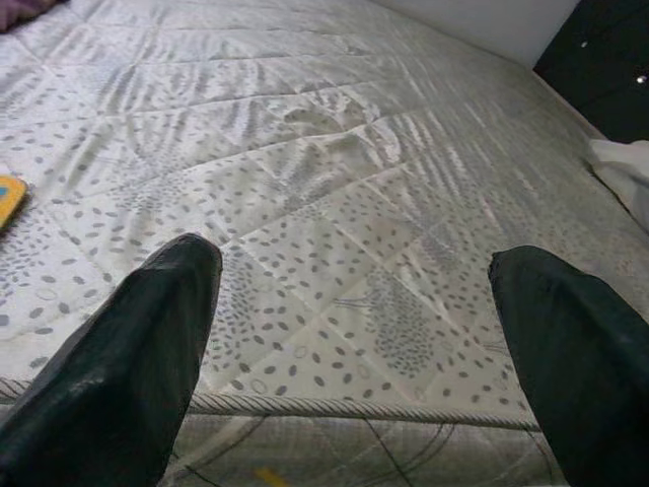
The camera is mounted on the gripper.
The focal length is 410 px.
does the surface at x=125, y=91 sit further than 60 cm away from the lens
No
